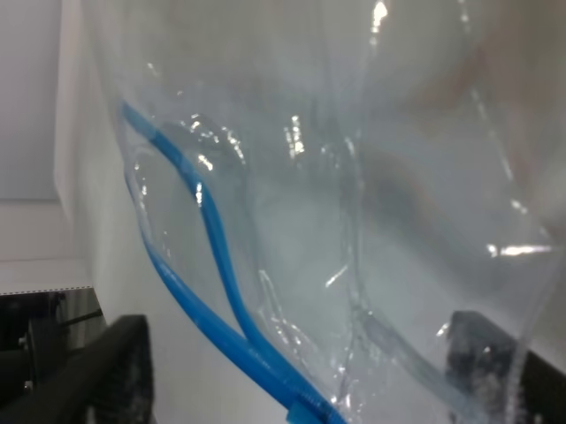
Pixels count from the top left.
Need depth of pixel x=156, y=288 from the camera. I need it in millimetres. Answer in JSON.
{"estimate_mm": 335}
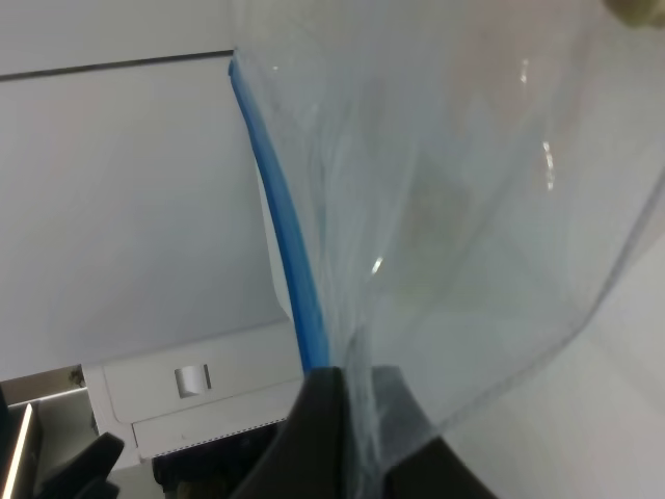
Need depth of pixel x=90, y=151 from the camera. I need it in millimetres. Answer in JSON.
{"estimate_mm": 730}
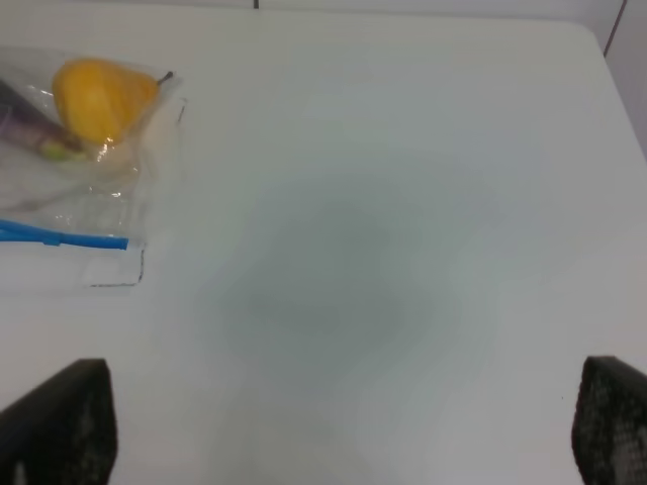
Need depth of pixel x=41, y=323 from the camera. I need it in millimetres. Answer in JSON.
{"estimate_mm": 441}
